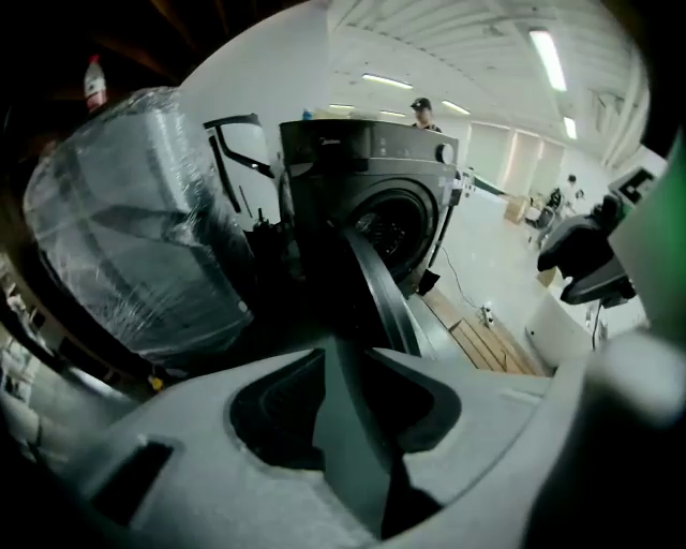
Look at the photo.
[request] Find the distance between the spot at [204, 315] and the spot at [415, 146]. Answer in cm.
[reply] 83.5 cm
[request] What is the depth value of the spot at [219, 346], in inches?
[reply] 20.4 in
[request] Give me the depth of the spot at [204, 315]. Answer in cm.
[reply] 43.2 cm
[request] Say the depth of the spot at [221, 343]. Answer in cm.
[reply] 51.9 cm
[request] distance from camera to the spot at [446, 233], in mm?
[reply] 2224 mm
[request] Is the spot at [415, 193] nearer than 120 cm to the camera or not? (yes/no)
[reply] yes
